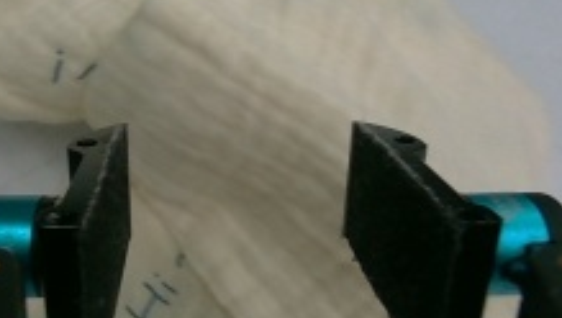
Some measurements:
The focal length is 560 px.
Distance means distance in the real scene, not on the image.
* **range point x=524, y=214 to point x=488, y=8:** 8 in
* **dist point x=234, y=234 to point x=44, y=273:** 4 in
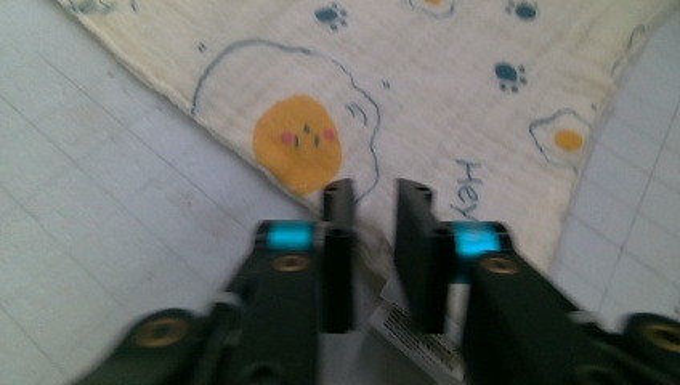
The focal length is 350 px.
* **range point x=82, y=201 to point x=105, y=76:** 2 in
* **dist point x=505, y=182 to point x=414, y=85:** 2 in
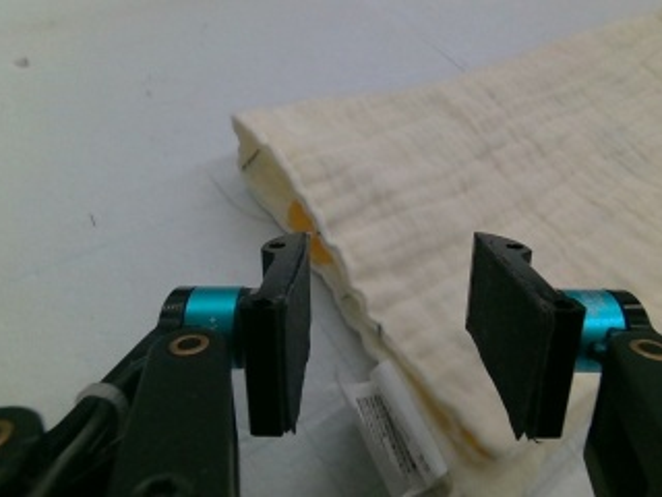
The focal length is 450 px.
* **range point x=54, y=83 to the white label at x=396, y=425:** 8 in
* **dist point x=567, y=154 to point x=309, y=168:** 5 in
